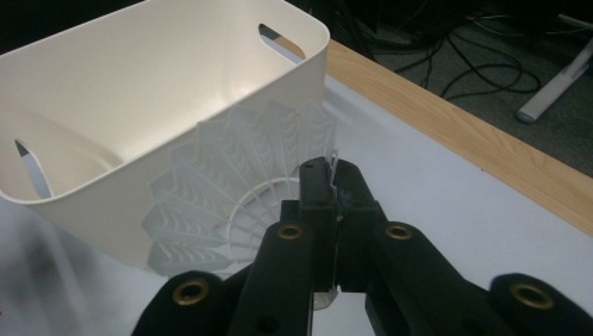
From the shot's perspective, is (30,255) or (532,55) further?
(532,55)

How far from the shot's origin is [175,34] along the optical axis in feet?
1.11

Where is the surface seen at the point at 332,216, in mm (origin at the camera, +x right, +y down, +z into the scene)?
(9, 13, 80)

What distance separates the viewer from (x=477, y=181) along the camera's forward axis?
1.099 feet

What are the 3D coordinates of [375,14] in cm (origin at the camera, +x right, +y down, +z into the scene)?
(35.8, -68.7, 136.1)

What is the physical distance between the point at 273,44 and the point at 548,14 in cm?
132.2

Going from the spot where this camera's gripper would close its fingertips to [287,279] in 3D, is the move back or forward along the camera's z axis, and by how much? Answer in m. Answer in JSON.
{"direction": "back", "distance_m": 0.055}

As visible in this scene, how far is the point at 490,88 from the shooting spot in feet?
4.36

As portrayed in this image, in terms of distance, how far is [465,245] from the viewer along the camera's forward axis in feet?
0.97

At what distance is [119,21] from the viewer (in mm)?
294

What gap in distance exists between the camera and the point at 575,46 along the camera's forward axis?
145.4cm

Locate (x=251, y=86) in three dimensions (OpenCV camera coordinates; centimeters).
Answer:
(-6.1, -11.1, 41.4)

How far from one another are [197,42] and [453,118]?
0.35 m

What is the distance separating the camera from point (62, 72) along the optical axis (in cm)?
28.5

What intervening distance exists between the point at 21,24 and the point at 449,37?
5.672 feet

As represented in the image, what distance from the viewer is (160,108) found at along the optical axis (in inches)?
14.84

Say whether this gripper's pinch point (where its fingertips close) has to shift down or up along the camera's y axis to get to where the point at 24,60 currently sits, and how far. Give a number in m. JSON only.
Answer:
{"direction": "up", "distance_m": 0.098}

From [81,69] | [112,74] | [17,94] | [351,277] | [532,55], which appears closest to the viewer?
[351,277]

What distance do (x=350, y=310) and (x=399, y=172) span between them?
0.524 feet

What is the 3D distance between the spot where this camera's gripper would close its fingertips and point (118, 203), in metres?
0.15

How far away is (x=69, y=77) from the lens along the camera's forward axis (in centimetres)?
29.2

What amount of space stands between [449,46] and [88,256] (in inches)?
67.37

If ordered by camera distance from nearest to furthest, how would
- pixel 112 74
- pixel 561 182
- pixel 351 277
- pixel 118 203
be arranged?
pixel 351 277, pixel 118 203, pixel 112 74, pixel 561 182

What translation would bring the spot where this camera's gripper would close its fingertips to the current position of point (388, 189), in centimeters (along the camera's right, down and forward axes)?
(9.3, 1.8, 22.3)

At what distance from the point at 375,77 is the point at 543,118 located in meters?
1.14

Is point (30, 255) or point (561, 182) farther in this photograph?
point (561, 182)
